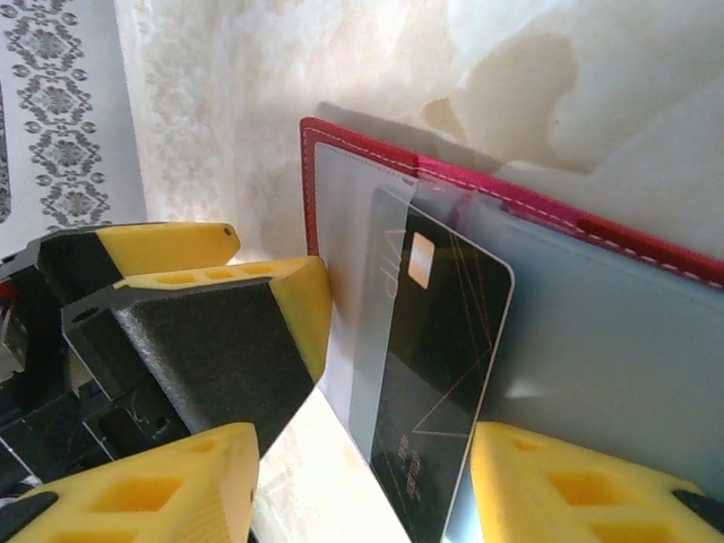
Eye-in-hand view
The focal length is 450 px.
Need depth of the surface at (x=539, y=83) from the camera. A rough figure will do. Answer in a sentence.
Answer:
The range from the camera to the surface at (x=539, y=83) is 0.08 m.
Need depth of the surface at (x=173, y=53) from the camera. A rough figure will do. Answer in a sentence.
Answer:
The range from the camera to the surface at (x=173, y=53) is 0.30 m.
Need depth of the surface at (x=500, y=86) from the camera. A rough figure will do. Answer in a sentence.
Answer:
The range from the camera to the surface at (x=500, y=86) is 0.09 m.
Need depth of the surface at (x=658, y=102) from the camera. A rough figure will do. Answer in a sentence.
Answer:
The range from the camera to the surface at (x=658, y=102) is 0.07 m.
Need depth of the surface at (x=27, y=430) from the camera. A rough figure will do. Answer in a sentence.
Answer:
The range from the camera to the surface at (x=27, y=430) is 0.11 m.
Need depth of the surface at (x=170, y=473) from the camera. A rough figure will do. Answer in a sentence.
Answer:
The range from the camera to the surface at (x=170, y=473) is 0.07 m.
